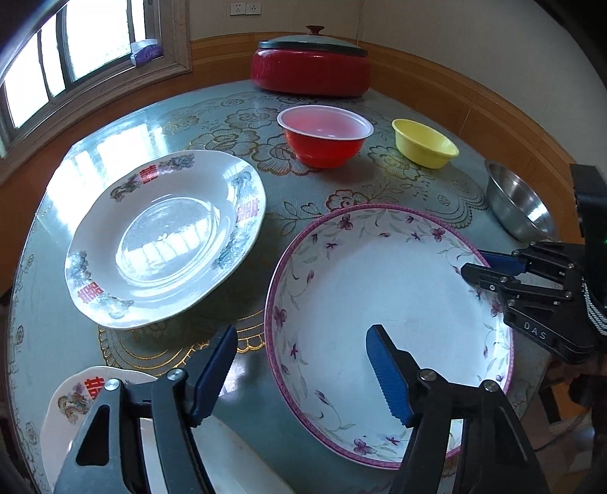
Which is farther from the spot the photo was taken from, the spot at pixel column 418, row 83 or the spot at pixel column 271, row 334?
The spot at pixel column 418, row 83
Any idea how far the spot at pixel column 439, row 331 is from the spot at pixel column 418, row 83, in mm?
About 1488 mm
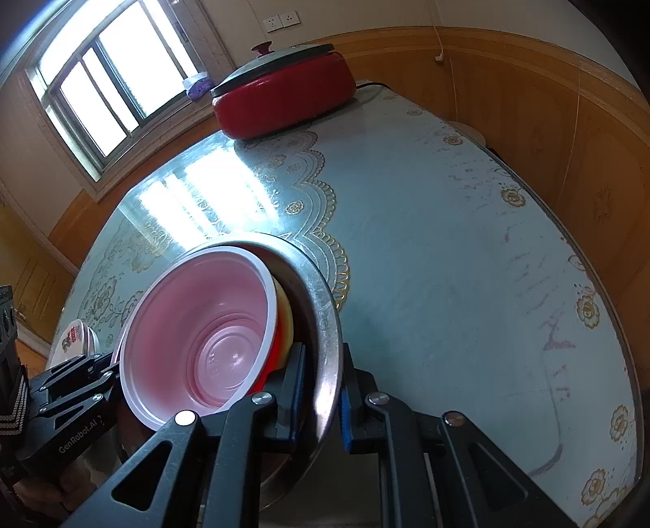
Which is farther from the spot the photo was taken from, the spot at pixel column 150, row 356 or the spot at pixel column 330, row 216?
The spot at pixel column 330, row 216
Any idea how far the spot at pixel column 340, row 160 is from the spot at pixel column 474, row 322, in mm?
About 249 mm
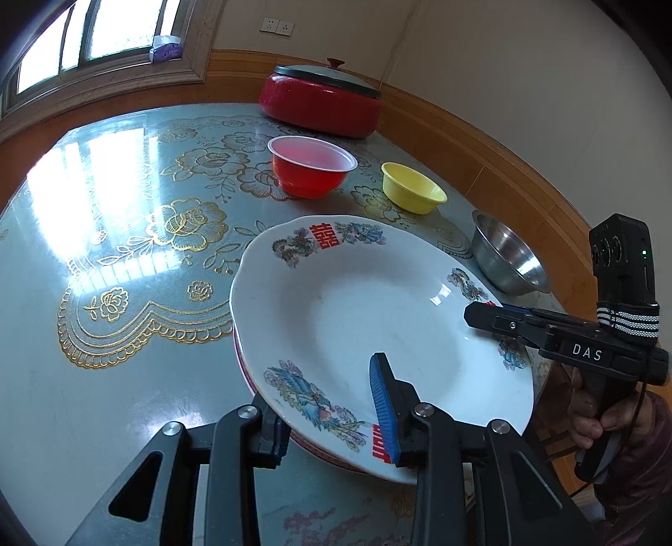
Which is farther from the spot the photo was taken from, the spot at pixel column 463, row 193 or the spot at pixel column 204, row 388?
The spot at pixel column 463, row 193
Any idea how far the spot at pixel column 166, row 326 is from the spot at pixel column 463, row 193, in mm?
About 1428 mm
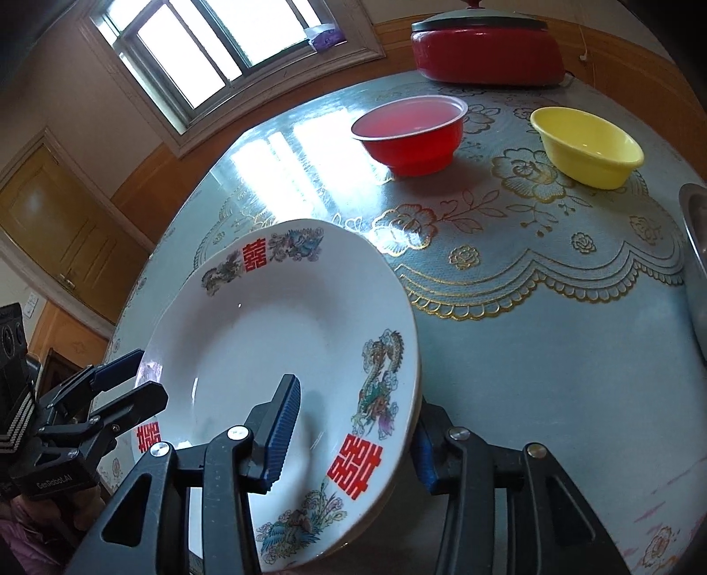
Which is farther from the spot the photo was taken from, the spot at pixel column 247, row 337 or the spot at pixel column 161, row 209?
The spot at pixel column 161, row 209
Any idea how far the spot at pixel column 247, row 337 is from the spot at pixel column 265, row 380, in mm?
About 36 mm
